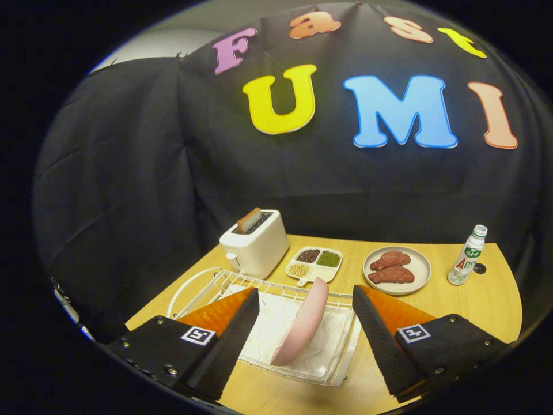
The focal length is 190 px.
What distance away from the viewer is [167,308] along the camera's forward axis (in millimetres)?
441

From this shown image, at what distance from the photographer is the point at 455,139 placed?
0.35 meters

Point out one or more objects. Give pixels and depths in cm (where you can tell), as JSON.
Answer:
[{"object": "plate", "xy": [300, 323]}, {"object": "white wire dish rack", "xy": [280, 337]}, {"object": "green label", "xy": [469, 253], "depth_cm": 24.0}, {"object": "light wood-grain tabletop", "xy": [453, 305], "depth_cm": 22.7}, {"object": "beige dish", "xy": [420, 275], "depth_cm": 35.9}, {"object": "divided dish", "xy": [314, 264], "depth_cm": 53.2}]

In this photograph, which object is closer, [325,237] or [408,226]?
[408,226]

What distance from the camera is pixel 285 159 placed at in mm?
680

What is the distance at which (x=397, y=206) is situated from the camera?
21.54 inches

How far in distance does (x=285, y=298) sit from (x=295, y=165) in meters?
0.51

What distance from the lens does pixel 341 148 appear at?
1.865 feet

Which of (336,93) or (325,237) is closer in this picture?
(336,93)

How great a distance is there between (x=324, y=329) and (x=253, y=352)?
0.549 feet

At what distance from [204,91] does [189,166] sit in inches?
18.45

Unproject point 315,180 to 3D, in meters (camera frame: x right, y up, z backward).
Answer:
(0.136, 0.113, -0.658)

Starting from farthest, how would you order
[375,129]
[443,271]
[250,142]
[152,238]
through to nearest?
[152,238], [250,142], [375,129], [443,271]

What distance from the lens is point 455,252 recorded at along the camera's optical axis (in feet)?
1.23

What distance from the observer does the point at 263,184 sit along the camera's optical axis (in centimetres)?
77.0

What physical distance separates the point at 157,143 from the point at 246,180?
55.5 cm

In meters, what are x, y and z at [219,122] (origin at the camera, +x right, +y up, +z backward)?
(-0.272, 0.432, -0.743)

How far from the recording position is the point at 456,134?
0.34 metres
